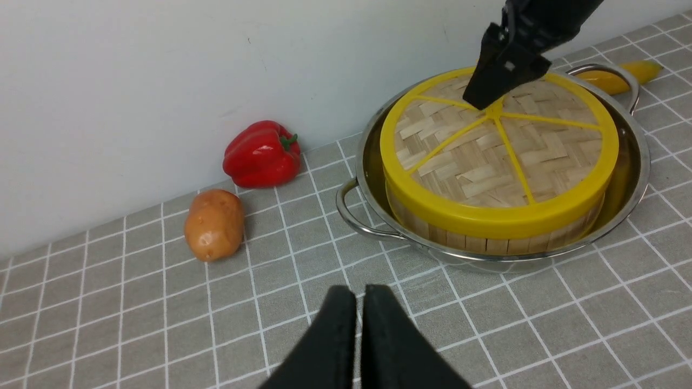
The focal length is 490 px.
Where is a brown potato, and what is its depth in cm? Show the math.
Location: (214, 223)
Endpoints: (214, 189), (214, 260)
Apparent size = 260 − 189 = 71 px
Real size ≈ 7.9 cm
Distance = focal length × real size ÷ apparent size = 490 × 7.9 ÷ 71 = 54.5 cm
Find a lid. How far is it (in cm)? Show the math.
Location: (498, 170)
Endpoints: (380, 146), (615, 162)
Apparent size = √((615 − 380)² + (162 − 146)²) = 236 px
Real size ≈ 21.3 cm
Distance = focal length × real size ÷ apparent size = 490 × 21.3 ÷ 236 = 44.2 cm
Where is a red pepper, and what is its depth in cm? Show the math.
Location: (263, 152)
Endpoints: (224, 154), (299, 154)
Apparent size = 299 − 224 = 75 px
Real size ≈ 8.8 cm
Distance = focal length × real size ÷ apparent size = 490 × 8.8 ÷ 75 = 57.5 cm
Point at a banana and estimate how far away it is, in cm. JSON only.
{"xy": [645, 69], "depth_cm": 59.3}
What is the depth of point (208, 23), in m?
0.490
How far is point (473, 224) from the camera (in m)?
0.424
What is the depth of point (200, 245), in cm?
50.6
